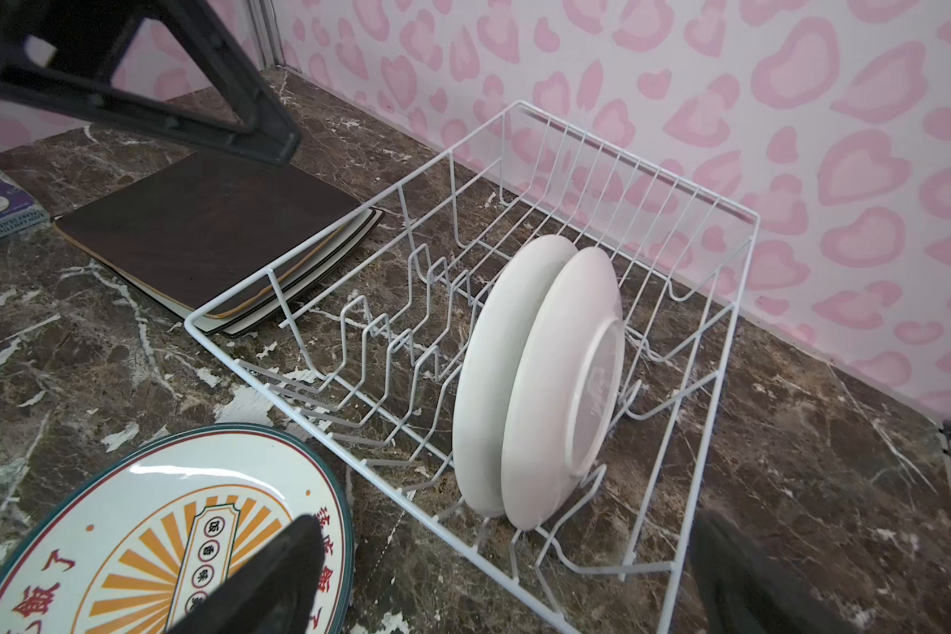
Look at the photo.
[request] How far do I shift left or right to line up with the larger round plate at (164,524)? Measure in cm.
[reply] left 23.7
[request] Report the depth value at the larger round plate at (164,524). Measure in cm. Number only.
[reply] 26.5
[request] What about the pale plate at (499,334), within 30 centimeters of the jaw tips?
[reply] Yes
